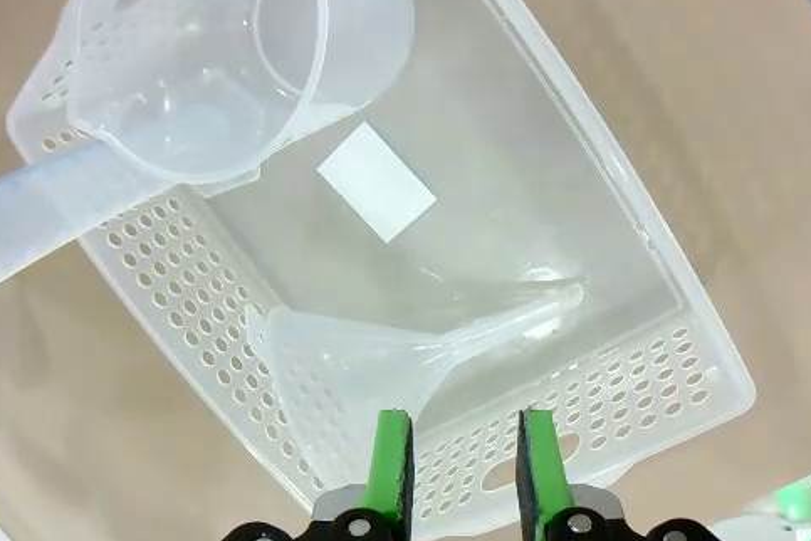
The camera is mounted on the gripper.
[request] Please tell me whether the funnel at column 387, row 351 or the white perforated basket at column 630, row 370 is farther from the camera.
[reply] The funnel.
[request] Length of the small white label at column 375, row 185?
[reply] 5.2 cm.
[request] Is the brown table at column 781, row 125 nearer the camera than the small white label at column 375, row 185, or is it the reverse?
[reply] The brown table.
